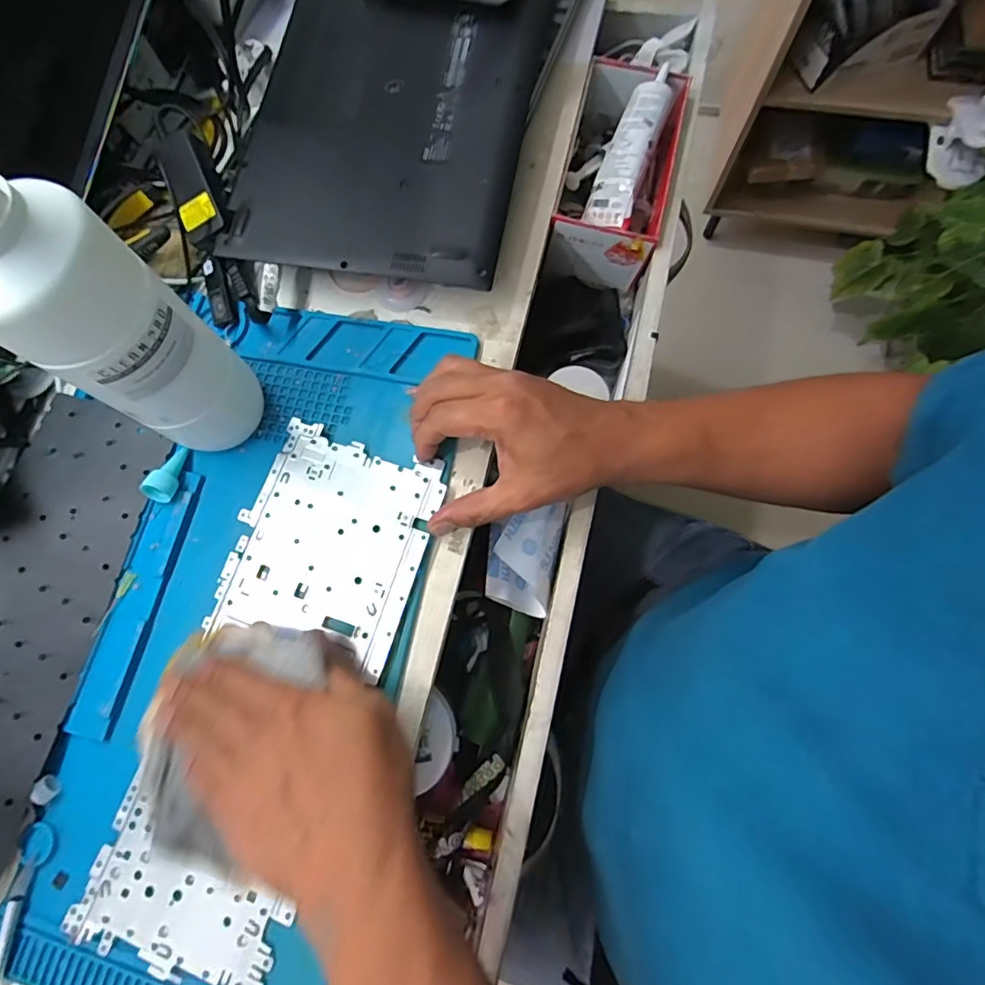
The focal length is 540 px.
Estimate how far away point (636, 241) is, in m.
0.462
